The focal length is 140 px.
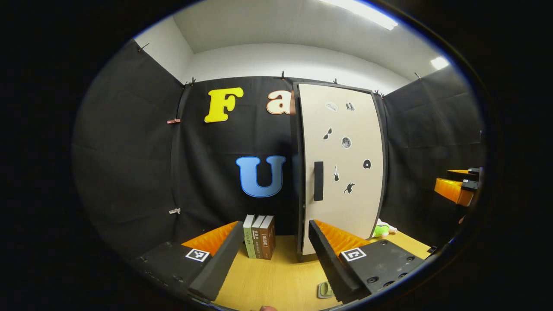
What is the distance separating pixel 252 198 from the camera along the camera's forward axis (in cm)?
88.0

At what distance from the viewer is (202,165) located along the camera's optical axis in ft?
2.678

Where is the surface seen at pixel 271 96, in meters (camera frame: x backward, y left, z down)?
(-0.941, 0.031, -0.512)

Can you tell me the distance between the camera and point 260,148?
2.981ft

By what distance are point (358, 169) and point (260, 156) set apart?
61.9cm

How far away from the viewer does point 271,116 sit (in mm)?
930

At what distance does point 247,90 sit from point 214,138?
478 mm

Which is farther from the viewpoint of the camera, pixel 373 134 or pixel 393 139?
pixel 393 139

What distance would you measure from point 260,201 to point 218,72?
124.3cm

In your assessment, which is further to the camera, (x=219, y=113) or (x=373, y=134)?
(x=219, y=113)

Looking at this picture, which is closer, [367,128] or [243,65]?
[367,128]

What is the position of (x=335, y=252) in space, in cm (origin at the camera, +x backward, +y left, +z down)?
(-7.2, -4.5, 8.1)

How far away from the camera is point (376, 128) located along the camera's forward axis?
17.80 inches

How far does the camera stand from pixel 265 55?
3.179ft

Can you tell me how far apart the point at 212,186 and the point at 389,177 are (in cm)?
139.0

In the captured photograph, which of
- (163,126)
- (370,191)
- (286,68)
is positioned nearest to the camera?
(370,191)

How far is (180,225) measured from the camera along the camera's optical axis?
2.160ft

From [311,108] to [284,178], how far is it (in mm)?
574

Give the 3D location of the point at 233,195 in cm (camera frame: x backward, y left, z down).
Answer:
(-86.9, 28.1, 28.8)

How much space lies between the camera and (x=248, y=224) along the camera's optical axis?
560 mm

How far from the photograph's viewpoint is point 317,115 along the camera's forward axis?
0.459 metres

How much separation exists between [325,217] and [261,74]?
47.02 inches

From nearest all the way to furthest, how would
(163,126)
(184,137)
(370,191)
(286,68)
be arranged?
(370,191)
(163,126)
(184,137)
(286,68)
